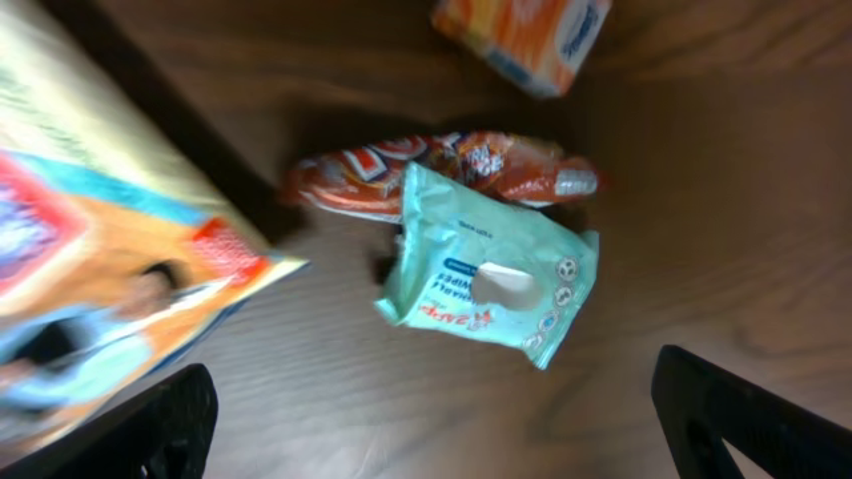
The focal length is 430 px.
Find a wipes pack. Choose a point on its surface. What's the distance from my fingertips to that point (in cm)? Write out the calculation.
Where the fingertips would meet: at (421, 396), depth ≈ 9.5 cm
Wipes pack: at (486, 272), depth ≈ 21.6 cm
Forward = object depth - fingertip depth = 21.6 - 9.5 = 12.1 cm
Right of the fingertips ≈ 3.2 cm
Down from the fingertips ≈ -1.8 cm
Total distance = sqrt(forward^2 + right^2 + down^2) = sqrt(12.1^2 + 3.2^2 + (-1.8)^2) = 12.6 cm
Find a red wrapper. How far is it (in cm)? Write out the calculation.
Position in the image: (439, 168)
Opposite edges: (280, 193), (583, 159)
Span in the image = sqrt((583 - 280)^2 + (193 - 159)^2) = 305 px
True span ≈ 14.7 cm
Distance from the camera = focal length * true span / span in the image = 430 * 14.7 / 305 = 20.7 cm
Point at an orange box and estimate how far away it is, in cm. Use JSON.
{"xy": [525, 32], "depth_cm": 20.8}
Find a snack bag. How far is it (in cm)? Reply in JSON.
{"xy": [92, 240], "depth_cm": 15.7}
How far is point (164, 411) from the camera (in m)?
0.08
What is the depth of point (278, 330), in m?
0.22
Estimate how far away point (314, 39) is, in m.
0.20
